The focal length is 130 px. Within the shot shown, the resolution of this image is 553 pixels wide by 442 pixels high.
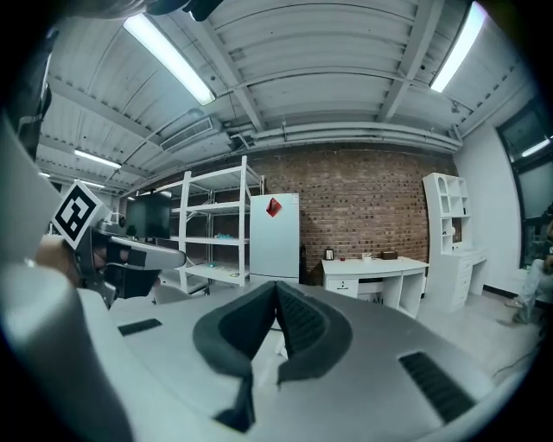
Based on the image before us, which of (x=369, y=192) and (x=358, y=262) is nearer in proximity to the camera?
(x=358, y=262)

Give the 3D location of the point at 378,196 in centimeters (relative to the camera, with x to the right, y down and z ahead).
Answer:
(145.1, -31.9, 156.1)

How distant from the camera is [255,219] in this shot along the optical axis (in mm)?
1321

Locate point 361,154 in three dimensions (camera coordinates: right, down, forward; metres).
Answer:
(1.310, -0.978, 1.664)

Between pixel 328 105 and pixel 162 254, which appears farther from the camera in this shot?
pixel 328 105

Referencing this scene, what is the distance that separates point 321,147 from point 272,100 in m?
0.997

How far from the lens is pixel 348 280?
110.7cm

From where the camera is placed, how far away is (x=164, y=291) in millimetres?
695

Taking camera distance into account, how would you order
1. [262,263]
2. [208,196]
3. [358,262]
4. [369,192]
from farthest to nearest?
[208,196] > [369,192] > [358,262] > [262,263]

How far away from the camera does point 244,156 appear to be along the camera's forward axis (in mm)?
1376

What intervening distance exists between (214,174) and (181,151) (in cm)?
122.0

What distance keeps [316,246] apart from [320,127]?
1602mm

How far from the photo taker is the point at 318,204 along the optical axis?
69.68 inches

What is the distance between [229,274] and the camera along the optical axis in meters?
1.378

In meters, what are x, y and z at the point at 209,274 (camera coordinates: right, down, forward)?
(-0.787, 0.669, 1.378)

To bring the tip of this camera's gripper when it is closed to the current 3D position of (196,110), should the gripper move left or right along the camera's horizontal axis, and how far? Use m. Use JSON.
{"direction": "left", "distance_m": 0.902}

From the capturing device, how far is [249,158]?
211.9 cm

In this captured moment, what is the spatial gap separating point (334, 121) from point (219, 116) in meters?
1.815

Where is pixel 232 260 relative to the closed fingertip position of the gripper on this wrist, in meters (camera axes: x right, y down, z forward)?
(-0.690, 0.622, 1.893)

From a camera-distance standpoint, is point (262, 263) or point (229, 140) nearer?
point (262, 263)

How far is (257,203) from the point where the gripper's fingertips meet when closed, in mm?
1258

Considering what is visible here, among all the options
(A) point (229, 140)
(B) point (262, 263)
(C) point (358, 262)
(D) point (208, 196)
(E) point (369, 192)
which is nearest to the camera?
(B) point (262, 263)

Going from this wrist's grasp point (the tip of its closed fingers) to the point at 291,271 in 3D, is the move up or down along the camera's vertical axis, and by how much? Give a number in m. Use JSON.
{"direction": "down", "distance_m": 0.453}

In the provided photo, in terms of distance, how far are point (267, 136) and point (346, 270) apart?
2.002 m

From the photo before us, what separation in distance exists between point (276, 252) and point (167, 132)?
2781 millimetres

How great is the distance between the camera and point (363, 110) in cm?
137.1

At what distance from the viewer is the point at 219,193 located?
2.154 m
